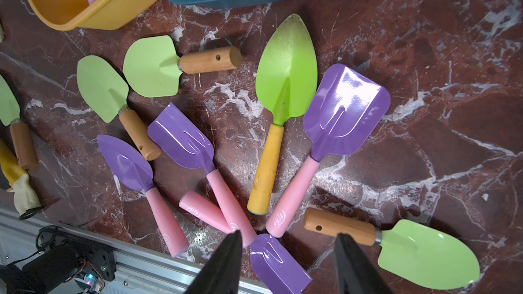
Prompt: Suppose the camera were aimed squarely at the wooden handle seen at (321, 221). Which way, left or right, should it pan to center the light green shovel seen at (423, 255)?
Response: right

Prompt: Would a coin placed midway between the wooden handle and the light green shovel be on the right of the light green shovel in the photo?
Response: no

